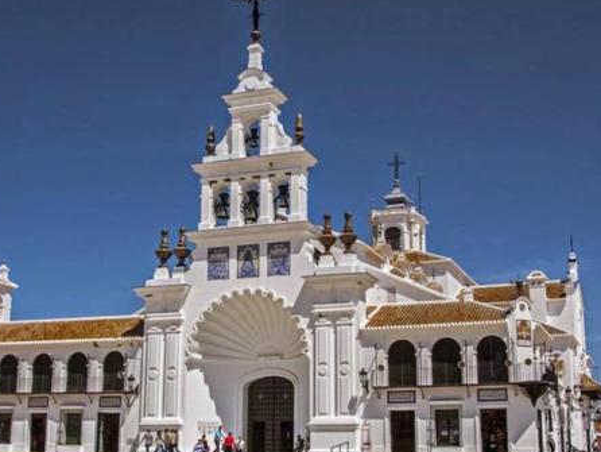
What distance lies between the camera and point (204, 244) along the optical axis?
1559 inches

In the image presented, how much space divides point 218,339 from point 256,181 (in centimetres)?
642

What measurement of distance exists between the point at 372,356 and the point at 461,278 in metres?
21.1

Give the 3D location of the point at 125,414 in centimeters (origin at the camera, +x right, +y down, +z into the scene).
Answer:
(-713, 771, 4051)

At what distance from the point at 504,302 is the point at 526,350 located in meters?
13.1

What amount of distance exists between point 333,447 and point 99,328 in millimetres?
13106

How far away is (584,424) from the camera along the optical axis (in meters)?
47.0

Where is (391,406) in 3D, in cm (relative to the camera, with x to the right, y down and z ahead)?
(325, 647, 3589)

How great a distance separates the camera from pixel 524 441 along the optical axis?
111ft

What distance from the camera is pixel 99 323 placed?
43591mm

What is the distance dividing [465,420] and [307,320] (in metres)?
6.72

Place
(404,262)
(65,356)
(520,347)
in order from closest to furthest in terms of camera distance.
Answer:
(520,347) → (65,356) → (404,262)

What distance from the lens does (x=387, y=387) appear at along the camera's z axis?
118 ft

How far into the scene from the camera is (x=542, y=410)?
3542 cm

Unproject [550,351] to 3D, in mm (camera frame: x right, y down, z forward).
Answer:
(9624, 4830, 38870)

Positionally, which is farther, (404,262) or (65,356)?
(404,262)

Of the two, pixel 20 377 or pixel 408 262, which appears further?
pixel 408 262

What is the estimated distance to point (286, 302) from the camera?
37.7 metres

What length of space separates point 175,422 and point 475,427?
37.0 ft

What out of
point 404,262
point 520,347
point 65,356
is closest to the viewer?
point 520,347

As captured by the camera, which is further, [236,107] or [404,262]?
[404,262]

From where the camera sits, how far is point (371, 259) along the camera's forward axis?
154ft

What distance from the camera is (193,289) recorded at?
39.4 m
